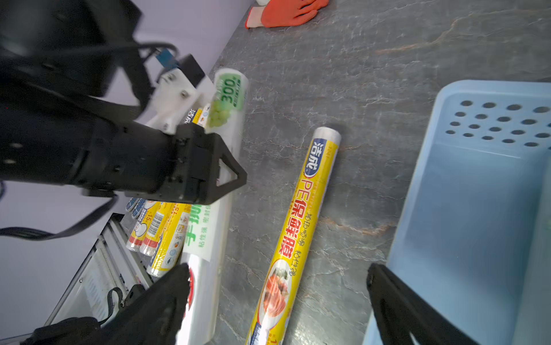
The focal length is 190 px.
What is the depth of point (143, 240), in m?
0.357
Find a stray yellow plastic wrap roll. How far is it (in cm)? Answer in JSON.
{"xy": [276, 301], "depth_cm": 21.7}
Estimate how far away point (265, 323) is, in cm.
21.3
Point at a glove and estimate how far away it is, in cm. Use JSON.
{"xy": [282, 12], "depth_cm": 44.9}
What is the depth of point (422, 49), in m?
0.284
